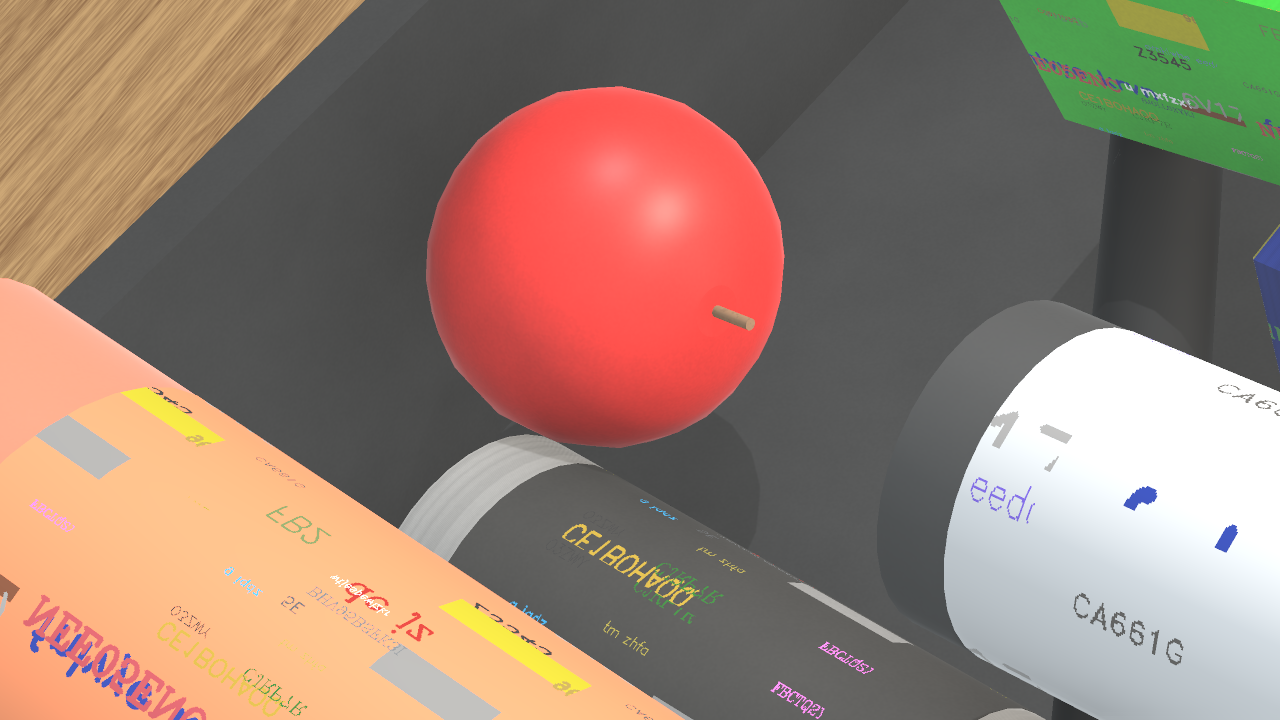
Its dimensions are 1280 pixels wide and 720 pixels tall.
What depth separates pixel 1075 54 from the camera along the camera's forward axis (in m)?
0.616

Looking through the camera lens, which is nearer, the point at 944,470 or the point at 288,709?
the point at 288,709

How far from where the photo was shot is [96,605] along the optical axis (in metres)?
0.464

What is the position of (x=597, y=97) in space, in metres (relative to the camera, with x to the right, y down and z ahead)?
(-0.009, -0.054, 0.629)

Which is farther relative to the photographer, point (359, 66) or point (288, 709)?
point (359, 66)

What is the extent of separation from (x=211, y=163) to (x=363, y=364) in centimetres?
6.6

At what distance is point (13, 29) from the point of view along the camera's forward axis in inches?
74.54

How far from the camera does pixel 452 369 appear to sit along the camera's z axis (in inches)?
27.04

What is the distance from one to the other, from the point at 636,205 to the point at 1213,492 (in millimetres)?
171

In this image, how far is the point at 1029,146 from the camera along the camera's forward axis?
72.2cm

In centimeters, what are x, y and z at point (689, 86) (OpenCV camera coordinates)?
(1.2, -6.4, 71.0)

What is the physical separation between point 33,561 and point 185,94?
136.7 cm

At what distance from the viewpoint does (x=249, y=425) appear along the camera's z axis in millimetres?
643

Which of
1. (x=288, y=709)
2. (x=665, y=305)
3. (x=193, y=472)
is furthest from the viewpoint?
(x=665, y=305)

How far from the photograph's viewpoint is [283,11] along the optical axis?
6.025 feet

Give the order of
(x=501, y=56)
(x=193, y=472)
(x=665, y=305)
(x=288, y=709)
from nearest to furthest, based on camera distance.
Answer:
(x=288, y=709), (x=193, y=472), (x=665, y=305), (x=501, y=56)

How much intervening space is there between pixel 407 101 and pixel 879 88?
0.153m

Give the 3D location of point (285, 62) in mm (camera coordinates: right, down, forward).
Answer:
(-211, -177, 1807)

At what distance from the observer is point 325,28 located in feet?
5.960

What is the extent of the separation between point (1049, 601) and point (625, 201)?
0.156 metres

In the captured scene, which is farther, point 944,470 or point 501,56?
point 501,56

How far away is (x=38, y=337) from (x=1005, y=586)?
0.543 ft

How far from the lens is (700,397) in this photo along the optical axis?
63.0 cm
